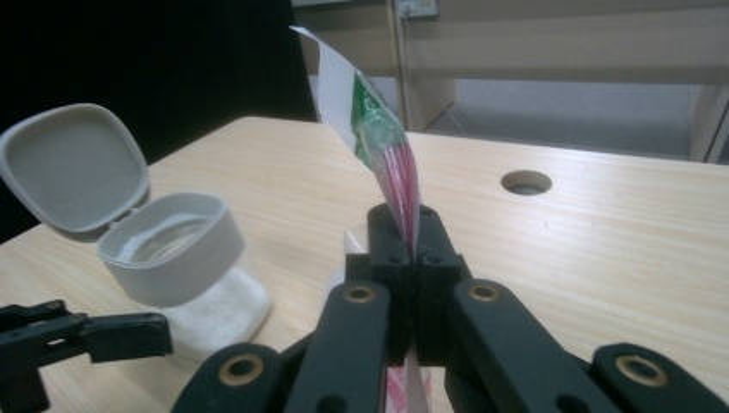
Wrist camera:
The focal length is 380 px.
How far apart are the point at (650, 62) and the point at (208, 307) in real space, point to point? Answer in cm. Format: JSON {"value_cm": 163.6}
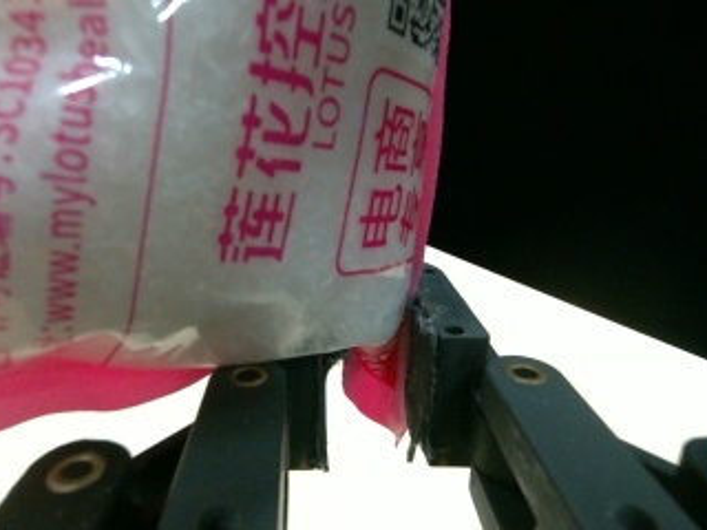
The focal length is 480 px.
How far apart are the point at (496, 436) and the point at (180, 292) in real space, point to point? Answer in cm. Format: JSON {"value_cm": 4.8}
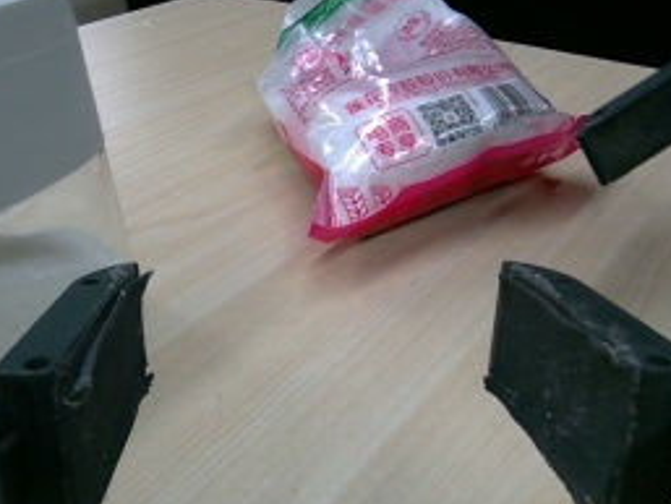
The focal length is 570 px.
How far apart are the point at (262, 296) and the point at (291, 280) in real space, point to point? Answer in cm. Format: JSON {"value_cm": 1.5}
